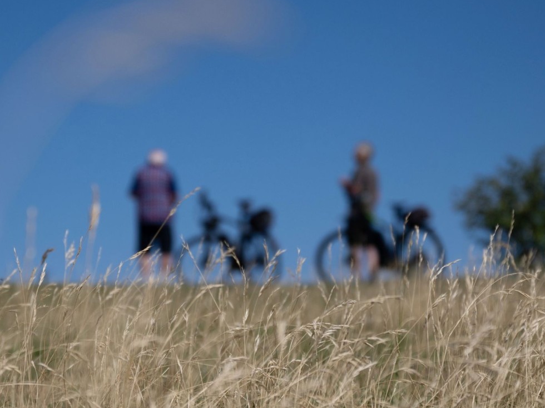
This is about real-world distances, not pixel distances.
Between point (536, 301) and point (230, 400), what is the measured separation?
155 cm

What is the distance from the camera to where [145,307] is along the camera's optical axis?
3917 millimetres

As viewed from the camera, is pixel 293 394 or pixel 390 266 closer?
pixel 293 394

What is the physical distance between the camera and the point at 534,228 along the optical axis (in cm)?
3137

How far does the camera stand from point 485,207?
3299 cm

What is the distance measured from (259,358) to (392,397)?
2.60 ft

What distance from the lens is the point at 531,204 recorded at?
106ft

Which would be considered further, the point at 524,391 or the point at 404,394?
the point at 404,394

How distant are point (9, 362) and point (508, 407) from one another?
113 inches

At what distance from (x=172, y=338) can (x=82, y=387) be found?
2.85ft

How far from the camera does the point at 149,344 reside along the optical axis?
3.47 metres

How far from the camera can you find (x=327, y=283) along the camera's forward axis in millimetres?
9029

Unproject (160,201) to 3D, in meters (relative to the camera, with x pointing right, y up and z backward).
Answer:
(-1.79, 0.04, -10.76)

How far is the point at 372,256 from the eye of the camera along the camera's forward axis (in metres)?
11.8

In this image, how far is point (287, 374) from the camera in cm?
298

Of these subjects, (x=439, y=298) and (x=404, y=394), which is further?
(x=404, y=394)

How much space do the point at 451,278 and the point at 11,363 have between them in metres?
2.30

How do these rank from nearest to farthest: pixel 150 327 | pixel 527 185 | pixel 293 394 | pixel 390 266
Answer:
pixel 293 394
pixel 150 327
pixel 390 266
pixel 527 185

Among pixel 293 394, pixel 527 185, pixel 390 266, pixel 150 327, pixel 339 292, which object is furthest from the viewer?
pixel 527 185

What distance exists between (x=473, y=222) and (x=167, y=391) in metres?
31.5

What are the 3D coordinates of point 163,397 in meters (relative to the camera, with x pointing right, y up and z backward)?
(-0.53, -0.95, -3.30)

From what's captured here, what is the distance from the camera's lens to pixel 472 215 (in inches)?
1315

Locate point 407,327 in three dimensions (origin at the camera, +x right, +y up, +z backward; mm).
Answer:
(1138, -1043, -5608)
